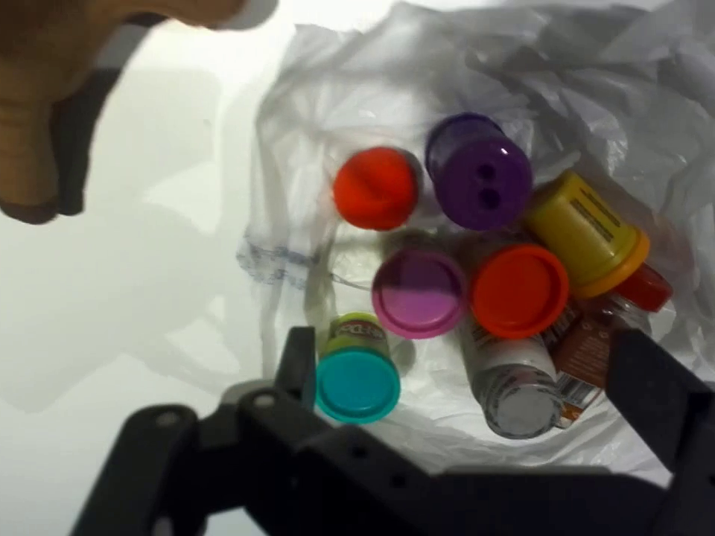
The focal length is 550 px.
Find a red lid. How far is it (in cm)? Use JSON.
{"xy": [644, 287], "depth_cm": 29.1}
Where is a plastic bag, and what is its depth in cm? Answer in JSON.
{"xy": [661, 97], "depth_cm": 27.9}
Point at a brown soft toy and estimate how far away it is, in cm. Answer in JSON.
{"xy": [16, 47], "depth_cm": 23.5}
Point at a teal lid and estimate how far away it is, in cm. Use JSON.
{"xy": [356, 377], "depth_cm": 30.9}
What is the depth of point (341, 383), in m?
0.310
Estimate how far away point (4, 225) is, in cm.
33.8
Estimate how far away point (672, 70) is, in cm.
28.2
